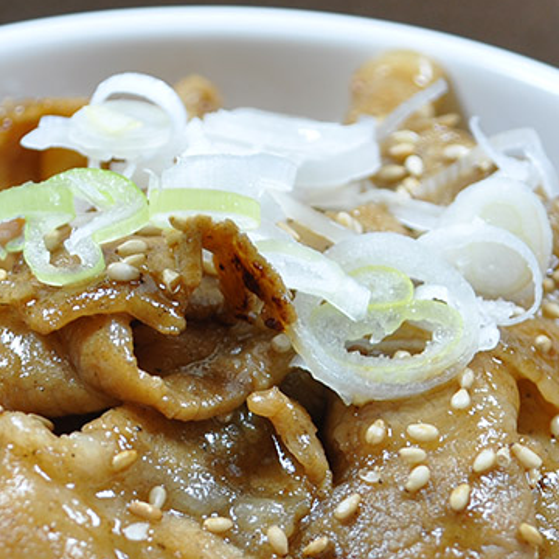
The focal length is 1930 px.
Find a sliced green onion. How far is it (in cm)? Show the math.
Position in the image: (385, 319)
Endpoints: (302, 361), (469, 286)
Size in the image = √((469 - 302)² + (361 - 286)²) = 183 px
True size ≈ 2.2 cm
Distance from the camera = focal length · true size / size in the image = 1930 · 2.2 / 183 = 23.2 cm
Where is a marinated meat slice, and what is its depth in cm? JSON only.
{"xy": [123, 528], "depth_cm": 21.8}
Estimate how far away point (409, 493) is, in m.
0.225
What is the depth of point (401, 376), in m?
0.231
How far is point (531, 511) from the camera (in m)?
0.222
